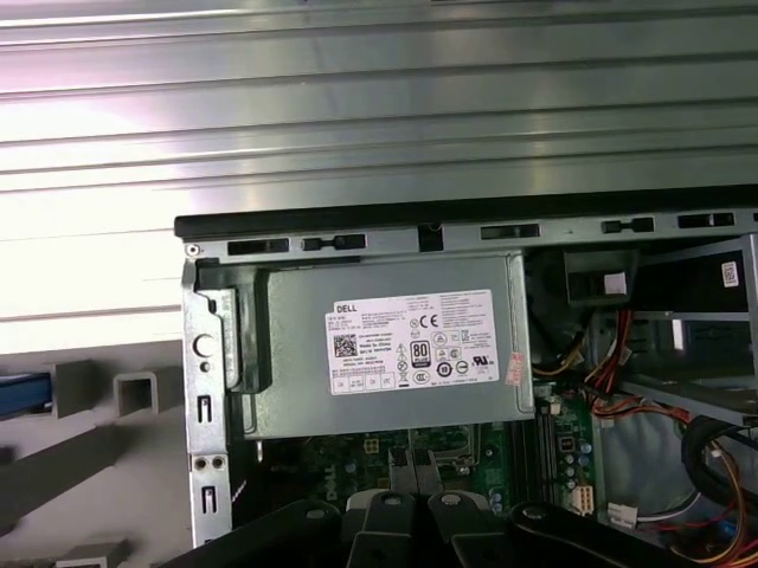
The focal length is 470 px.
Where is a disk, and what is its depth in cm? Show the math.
Position in the image: (24, 394)
Opposite edges: (23, 375), (27, 412)
Size in pixels = sqrt((27 - 23)^2 + (412 - 375)^2) = 37 px
Real size ≈ 2.4 cm
Distance = focal length * real size / size in pixels = 470 * 2.4 / 37 = 30.5 cm
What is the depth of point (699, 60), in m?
0.393
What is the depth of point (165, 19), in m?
0.381
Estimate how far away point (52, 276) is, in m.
0.369
